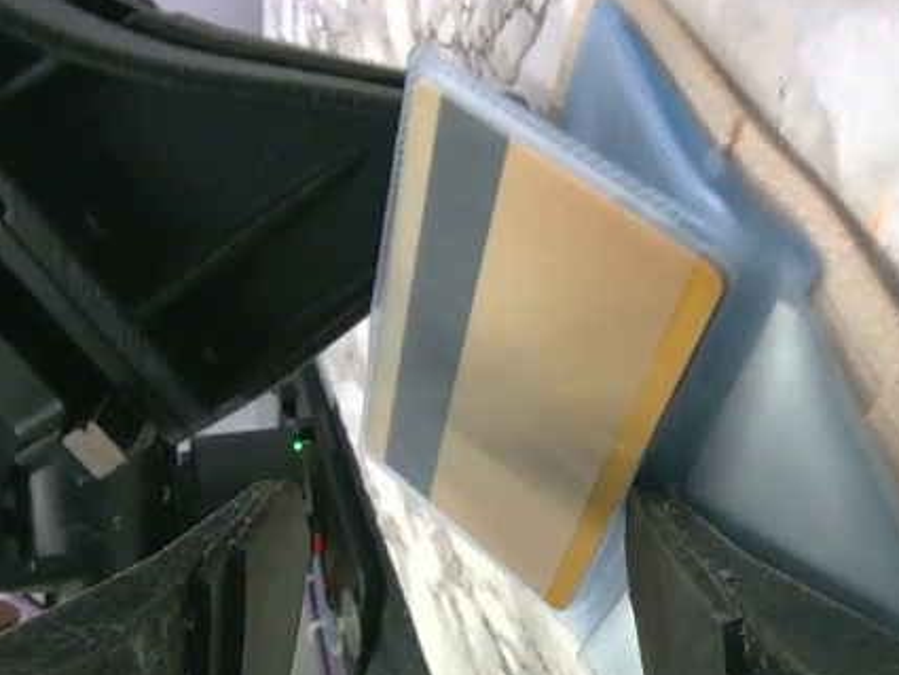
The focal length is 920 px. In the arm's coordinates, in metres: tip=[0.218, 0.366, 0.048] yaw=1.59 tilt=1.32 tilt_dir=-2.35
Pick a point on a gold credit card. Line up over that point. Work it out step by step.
Gold credit card: pixel (546, 301)
Going straight down, the gripper lands at: (542, 495)
Gap right in the image ≈ 0.014 m
Gap up in the image ≈ 0.032 m
Image right, in the arm's axes = (cos(yaw), sin(yaw)) = (cos(1.59), sin(1.59)) = (-0.019, 1.000)
Image up, in the arm's axes = (-sin(yaw), cos(yaw)) = (-1.000, -0.019)
Move = gap right * image right + gap up * image up = 0.014 * (-0.019, 1.000) + 0.032 * (-1.000, -0.019) = (-0.032, 0.013) m
New position = tip + move = (0.218, 0.366) + (-0.032, 0.013) = (0.186, 0.379) m
Length of the move = sqrt((-0.032)^2 + 0.013^2) = 0.035 m
Lined up before moving (within 0.02 m)? 0.035 >= 0.02, so no
